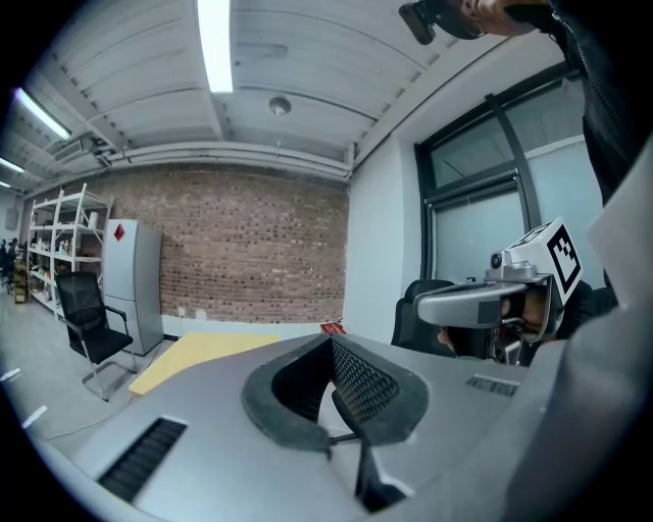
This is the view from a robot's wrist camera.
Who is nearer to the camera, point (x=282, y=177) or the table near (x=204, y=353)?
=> the table near (x=204, y=353)
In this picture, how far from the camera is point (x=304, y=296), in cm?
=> The camera is 209.0 cm from point (x=304, y=296).
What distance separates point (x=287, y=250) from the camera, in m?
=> It's roughly 2.015 m from the lens.
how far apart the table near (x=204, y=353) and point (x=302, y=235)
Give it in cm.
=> About 173.5 cm, straight-line.
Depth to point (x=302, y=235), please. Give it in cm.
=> The camera is 208.4 cm from point (x=302, y=235).
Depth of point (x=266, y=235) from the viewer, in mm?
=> 1926 mm from the camera.
